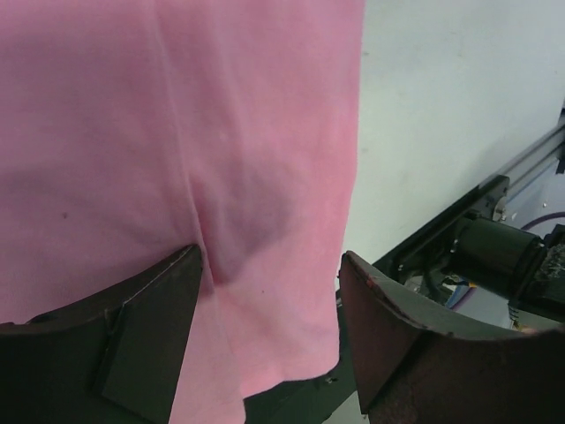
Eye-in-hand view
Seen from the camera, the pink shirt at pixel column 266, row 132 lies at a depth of 0.159 m.
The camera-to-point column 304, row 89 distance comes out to 0.163 m.
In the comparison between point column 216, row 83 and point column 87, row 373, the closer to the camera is point column 87, row 373.
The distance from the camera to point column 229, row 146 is 0.149 m.
